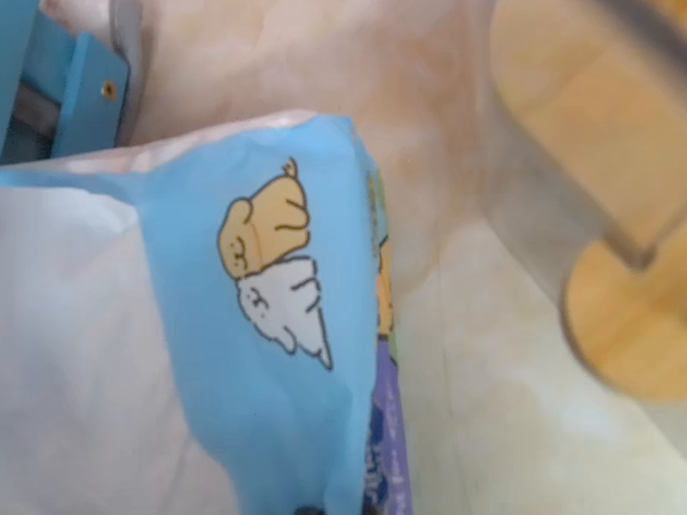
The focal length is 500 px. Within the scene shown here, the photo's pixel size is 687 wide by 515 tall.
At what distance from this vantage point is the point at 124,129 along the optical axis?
18.3 centimetres

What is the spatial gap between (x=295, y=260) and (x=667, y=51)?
0.224 feet

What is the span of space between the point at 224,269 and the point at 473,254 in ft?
0.253

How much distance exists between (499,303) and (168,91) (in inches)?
5.50

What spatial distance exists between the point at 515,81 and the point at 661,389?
0.163ft

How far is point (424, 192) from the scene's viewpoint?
153mm

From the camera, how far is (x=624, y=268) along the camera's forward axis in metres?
0.075

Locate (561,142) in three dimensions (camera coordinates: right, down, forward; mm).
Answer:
(35, -17, 81)

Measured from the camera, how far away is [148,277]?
100 mm

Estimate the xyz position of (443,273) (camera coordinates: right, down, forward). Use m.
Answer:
(0.029, 0.004, 0.146)

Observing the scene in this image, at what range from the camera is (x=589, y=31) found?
82 millimetres

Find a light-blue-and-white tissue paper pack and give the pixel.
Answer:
(104, 354)

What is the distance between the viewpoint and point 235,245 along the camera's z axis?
0.098 metres

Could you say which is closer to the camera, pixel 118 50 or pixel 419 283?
pixel 419 283

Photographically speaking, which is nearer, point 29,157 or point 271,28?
point 29,157

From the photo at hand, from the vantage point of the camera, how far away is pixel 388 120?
16.1 centimetres

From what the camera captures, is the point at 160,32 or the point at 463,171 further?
the point at 160,32

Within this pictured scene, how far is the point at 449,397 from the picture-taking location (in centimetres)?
13.9
